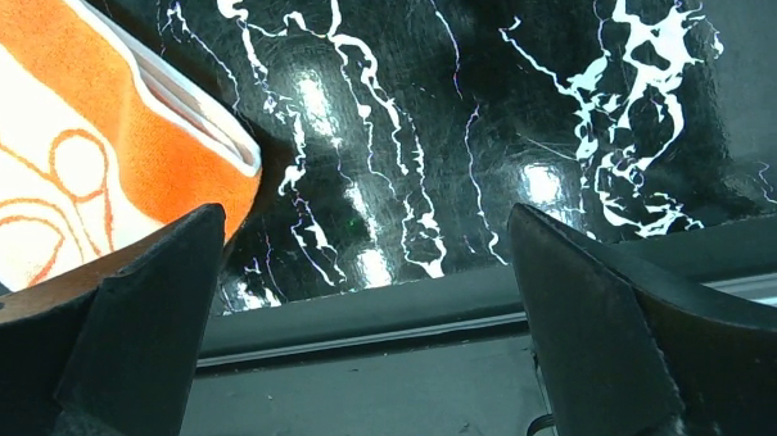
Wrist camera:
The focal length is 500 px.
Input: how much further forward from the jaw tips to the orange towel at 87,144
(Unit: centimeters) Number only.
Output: 10.8
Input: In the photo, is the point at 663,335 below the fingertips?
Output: yes
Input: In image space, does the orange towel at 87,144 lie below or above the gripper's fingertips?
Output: above
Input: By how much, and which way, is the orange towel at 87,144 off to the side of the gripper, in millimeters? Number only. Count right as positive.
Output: -161
